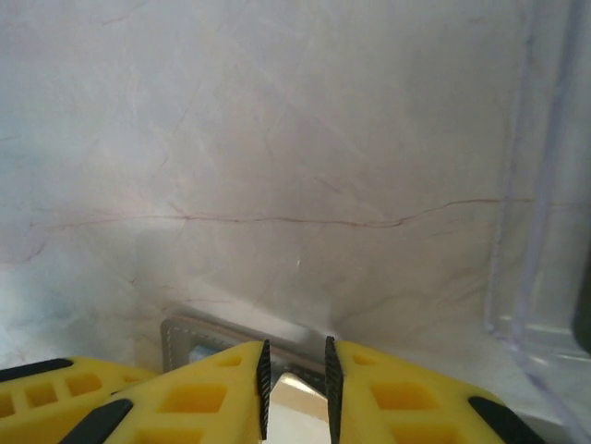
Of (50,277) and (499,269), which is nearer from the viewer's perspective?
(499,269)

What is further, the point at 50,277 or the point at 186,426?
the point at 50,277

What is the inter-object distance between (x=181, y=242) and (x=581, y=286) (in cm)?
9.9

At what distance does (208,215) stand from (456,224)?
6.4cm

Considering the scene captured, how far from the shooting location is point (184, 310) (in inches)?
4.74

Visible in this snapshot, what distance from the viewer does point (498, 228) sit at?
0.074 m

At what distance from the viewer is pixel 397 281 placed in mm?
86

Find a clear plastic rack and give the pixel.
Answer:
[546, 231]

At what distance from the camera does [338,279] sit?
0.093 m

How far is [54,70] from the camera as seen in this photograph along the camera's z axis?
4.16 inches

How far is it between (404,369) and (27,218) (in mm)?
143

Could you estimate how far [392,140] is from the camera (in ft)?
0.248

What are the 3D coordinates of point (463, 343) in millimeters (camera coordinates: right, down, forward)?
(41, 28, 85)

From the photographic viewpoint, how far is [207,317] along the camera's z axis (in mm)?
117

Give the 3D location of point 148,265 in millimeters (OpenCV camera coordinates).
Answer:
(-47, 14, 120)

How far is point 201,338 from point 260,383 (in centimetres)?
4.6

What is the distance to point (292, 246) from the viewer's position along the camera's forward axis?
0.311ft

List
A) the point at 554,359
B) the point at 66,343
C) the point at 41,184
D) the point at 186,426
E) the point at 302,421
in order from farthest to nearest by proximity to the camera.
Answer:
the point at 66,343 > the point at 41,184 > the point at 302,421 > the point at 554,359 > the point at 186,426
